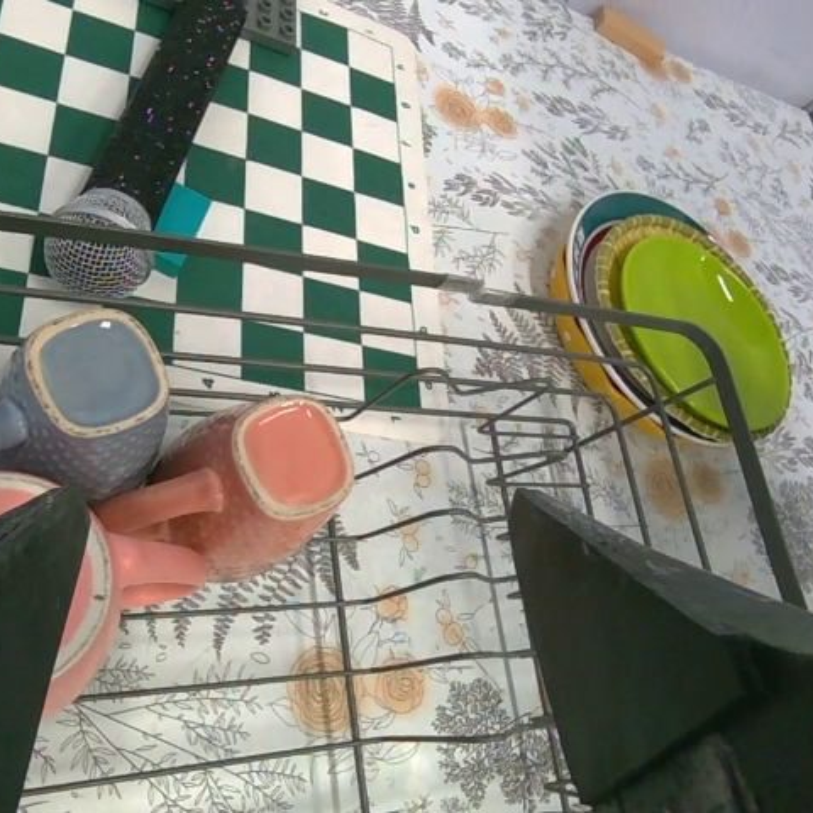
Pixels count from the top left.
To reach the grey cup, does the small salmon mug at (x=253, y=478) need to go left or right, judging by the image?
Left.

Which direction should the gripper move sideways to line up with the large pink mug at (x=138, y=571)?
Left.

Within the camera frame, is the large pink mug at (x=138, y=571) situated up or down from the grey cup?
Down.

